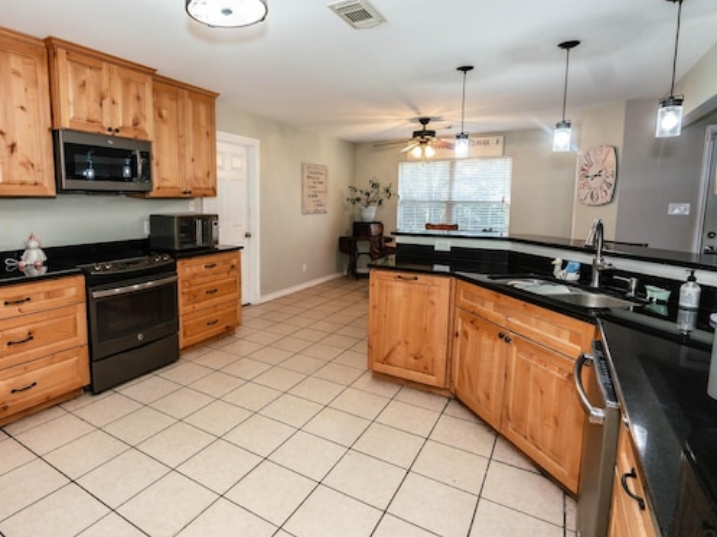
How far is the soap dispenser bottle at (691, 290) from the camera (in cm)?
174.9
